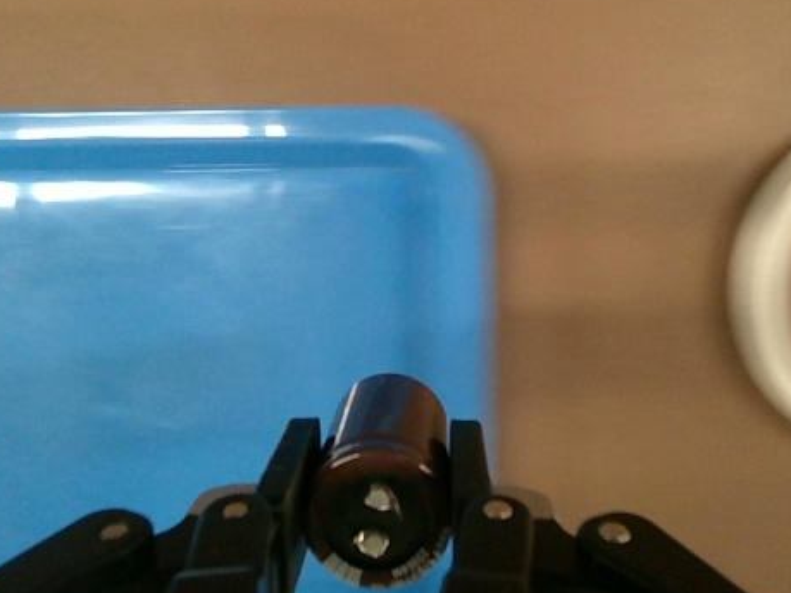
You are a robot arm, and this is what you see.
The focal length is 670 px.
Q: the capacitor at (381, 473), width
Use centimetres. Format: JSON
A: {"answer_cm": 2.7}
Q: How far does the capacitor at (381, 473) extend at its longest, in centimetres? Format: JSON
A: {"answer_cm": 4.9}
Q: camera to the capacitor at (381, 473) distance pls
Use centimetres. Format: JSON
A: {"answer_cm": 12.5}
